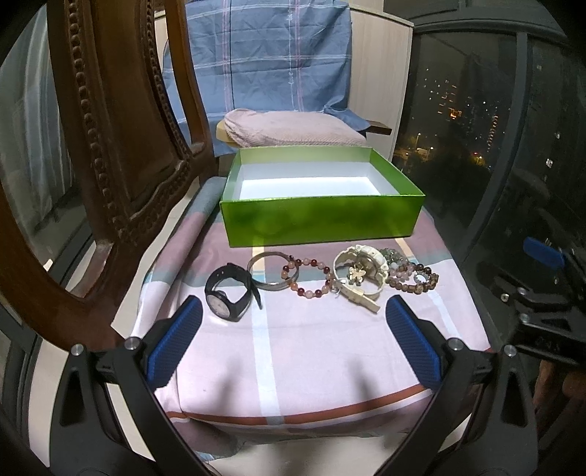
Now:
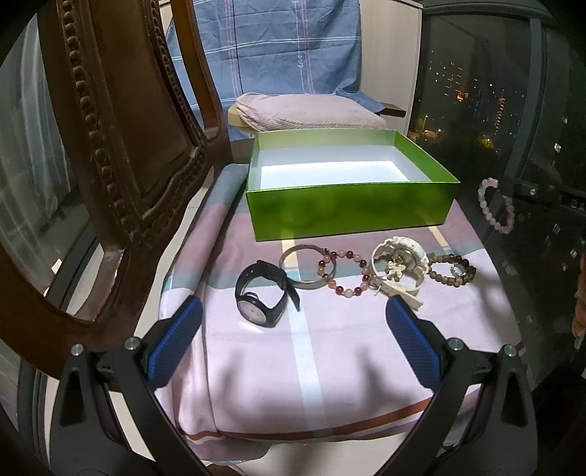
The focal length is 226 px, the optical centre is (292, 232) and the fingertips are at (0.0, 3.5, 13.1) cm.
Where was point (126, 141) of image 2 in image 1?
[121, 153]
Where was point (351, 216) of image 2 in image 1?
[321, 226]
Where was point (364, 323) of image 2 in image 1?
[322, 322]
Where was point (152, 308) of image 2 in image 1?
[133, 296]
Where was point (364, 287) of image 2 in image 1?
[325, 290]
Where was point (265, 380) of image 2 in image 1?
[226, 368]
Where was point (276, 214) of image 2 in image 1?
[251, 223]
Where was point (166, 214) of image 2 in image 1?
[150, 218]
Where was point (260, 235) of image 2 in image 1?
[234, 242]
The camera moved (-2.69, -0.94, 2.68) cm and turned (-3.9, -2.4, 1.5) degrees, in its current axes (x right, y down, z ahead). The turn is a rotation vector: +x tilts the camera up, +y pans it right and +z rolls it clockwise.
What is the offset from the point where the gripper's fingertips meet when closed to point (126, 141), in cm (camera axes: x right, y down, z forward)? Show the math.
In image 1: (121, 153)
Lens distortion: too large to triangulate
Depth by eye ≈ 13.6 cm
Right of the camera ≈ -13.6 cm
Down from the camera ≈ -7.5 cm
From the fingertips = (right, down, depth) − fingertips = (-13.6, -7.5, 13.6) − (0.0, 3.5, 13.1) = (-13.6, -11.0, 0.5) cm
Between the fingers? no
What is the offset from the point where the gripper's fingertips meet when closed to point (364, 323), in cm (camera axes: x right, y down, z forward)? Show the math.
In image 1: (322, 322)
Lens distortion: too large to triangulate
Depth by eye ≈ 19.0 cm
Right of the camera ≈ 6.7 cm
Down from the camera ≈ 8.4 cm
From the fingertips = (right, down, depth) − fingertips = (6.7, 8.4, 19.0) − (0.0, 3.5, 13.1) = (6.7, 4.9, 5.9) cm
Between the fingers? no
